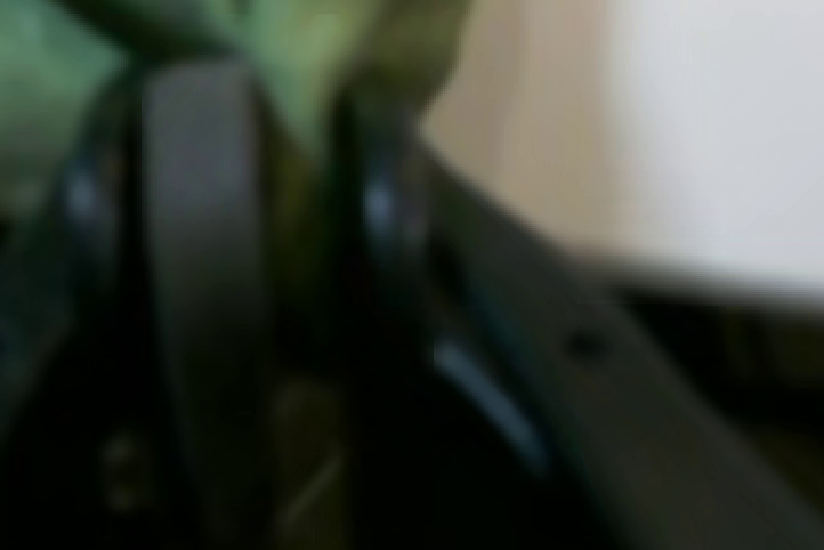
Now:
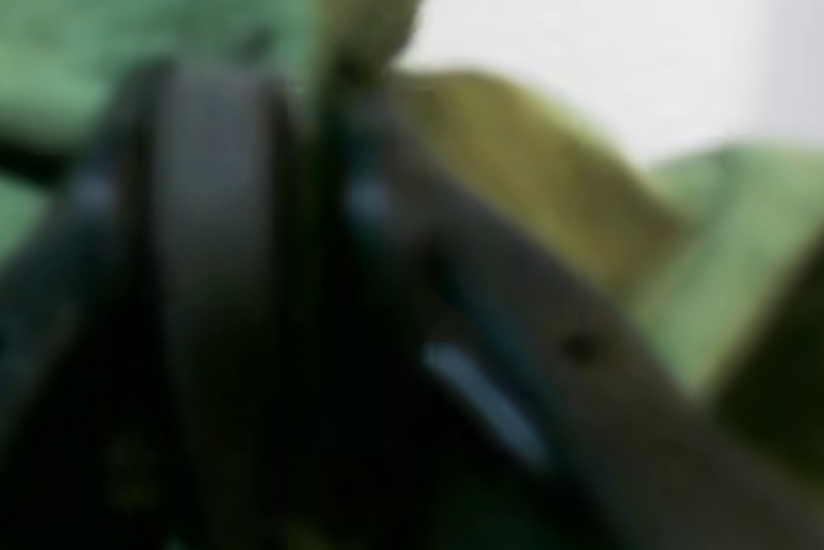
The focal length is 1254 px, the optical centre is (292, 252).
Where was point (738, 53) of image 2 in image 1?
out of view
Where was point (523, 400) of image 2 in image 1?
on the gripper
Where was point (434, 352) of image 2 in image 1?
on the gripper
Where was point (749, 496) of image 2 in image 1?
on the gripper
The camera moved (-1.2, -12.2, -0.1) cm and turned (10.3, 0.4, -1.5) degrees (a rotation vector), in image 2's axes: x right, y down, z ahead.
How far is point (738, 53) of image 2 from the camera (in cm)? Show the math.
Same point in image 1: out of view, so can't triangulate
Depth ≈ 19.2 cm
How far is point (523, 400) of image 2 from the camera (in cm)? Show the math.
Same point in image 1: it moves with the camera, so can't triangulate
Depth ≈ 7.9 cm
